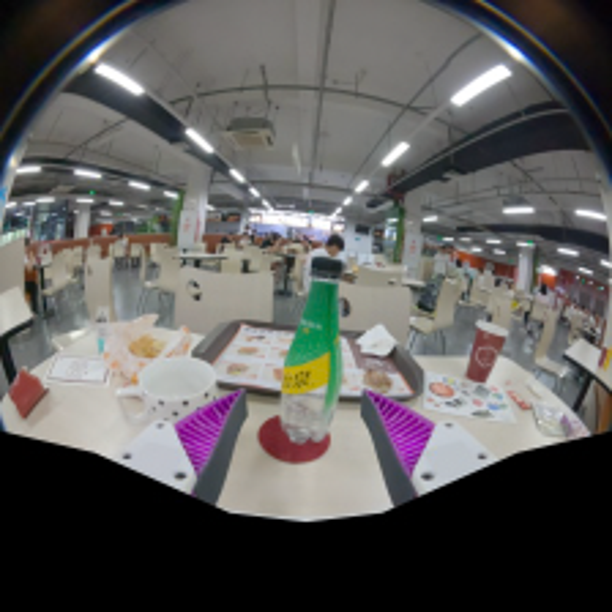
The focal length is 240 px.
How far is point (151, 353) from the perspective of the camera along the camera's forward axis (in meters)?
0.322

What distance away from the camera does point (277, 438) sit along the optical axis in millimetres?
257

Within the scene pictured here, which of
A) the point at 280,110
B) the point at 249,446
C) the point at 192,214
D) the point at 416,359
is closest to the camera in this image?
the point at 249,446

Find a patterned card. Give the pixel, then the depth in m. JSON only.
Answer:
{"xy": [465, 400], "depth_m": 0.347}

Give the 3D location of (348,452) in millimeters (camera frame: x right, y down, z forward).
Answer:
(49, 178, 245)

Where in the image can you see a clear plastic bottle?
(310, 356)

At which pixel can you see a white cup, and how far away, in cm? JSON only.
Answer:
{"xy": [178, 386], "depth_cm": 25.7}

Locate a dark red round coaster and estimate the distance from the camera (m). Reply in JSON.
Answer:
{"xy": [290, 452], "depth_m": 0.237}

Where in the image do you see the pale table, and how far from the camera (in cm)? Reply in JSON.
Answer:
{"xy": [307, 487], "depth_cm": 18.8}

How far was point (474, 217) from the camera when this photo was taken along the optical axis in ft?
19.074

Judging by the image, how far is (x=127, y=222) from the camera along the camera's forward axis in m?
5.823

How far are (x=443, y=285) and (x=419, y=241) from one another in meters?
5.234

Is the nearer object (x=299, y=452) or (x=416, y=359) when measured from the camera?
(x=299, y=452)

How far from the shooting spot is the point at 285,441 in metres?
0.254

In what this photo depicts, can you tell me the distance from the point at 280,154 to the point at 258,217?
260.0 cm

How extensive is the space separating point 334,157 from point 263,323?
17.455 ft

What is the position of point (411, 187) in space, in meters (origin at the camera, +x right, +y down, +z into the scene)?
(2.477, -2.808, 4.816)

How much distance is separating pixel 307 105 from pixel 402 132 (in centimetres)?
169.0

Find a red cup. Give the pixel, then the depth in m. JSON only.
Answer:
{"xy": [487, 353], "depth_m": 0.390}

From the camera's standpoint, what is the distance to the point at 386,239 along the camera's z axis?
6945 millimetres

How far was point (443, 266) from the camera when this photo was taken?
533.8cm

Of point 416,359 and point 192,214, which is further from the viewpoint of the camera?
point 192,214

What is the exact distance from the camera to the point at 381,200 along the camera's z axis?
6.538 meters
